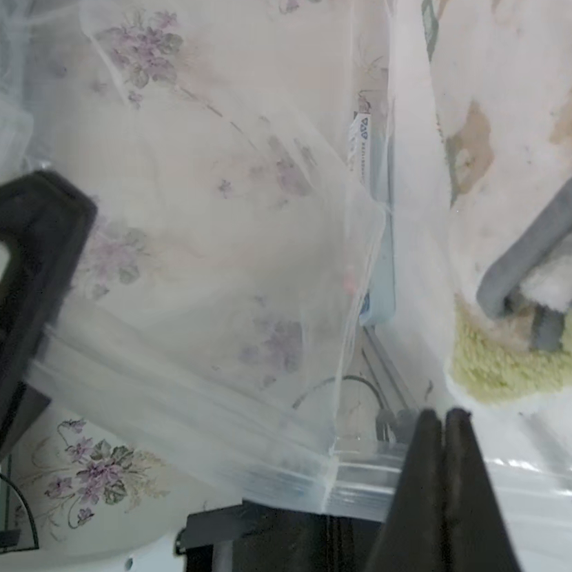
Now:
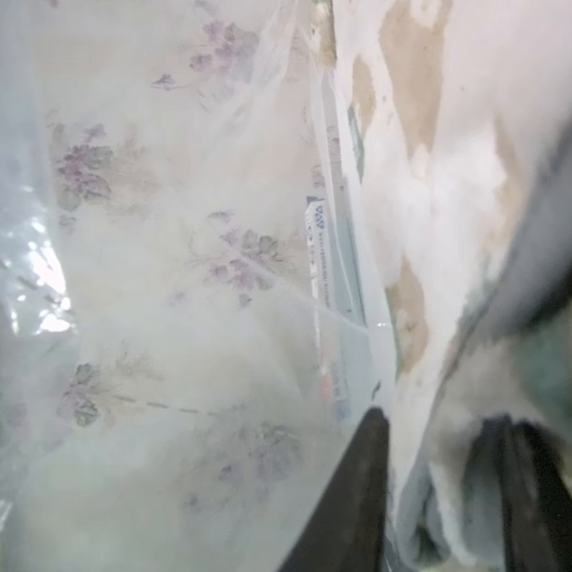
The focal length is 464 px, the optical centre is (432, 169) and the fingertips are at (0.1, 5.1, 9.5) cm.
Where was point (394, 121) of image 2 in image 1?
out of view
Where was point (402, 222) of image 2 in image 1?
[474, 71]
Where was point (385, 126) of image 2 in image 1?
out of view
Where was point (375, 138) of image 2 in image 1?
[454, 11]
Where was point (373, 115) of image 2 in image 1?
out of view
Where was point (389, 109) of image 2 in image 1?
out of view
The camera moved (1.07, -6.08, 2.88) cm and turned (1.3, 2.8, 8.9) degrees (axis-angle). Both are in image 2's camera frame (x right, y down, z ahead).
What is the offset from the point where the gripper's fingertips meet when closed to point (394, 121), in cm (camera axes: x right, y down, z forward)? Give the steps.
In image 1: out of view, so can't triangulate
Depth by eye ≈ 15.8 cm
Right of the camera = (x − centre x) × depth / focal length = (394 − 432) × 15.8 / 464 = -1.3 cm
Down from the camera = (y − centre y) × depth / focal length = (121 − 169) × 15.8 / 464 = -1.6 cm
Offset = (right, down, depth) − fingertips = (-1.3, -1.6, 15.8) − (0.1, 5.1, 9.5) = (-1.4, -6.7, 6.3) cm
Between the fingers? no
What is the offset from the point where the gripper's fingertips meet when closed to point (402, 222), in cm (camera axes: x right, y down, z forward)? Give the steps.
In image 1: (474, 71)
Lens distortion: small, but non-square pixels can throw off triangulation
Depth by eye ≈ 16.2 cm
Right of the camera ≈ -1.1 cm
Down from the camera ≈ 1.7 cm
Offset = (right, down, depth) − fingertips = (-1.1, 1.7, 16.2) − (0.1, 5.1, 9.5) = (-1.2, -3.4, 6.7) cm
Between the fingers? no
